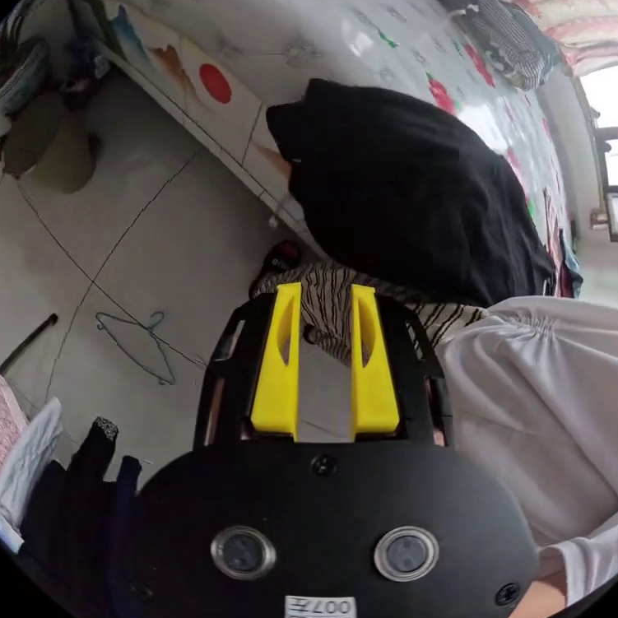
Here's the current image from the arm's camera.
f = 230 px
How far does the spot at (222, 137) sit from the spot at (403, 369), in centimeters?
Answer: It's about 54.5 cm.
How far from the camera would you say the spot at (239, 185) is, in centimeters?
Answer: The spot at (239, 185) sits about 89.1 cm away.
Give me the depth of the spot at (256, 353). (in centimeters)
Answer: Depth: 8.5 cm.
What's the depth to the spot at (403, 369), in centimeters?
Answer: The depth is 7.7 cm.
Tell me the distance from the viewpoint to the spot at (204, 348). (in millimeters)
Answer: Approximately 923 mm.
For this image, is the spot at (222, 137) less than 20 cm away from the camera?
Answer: No.
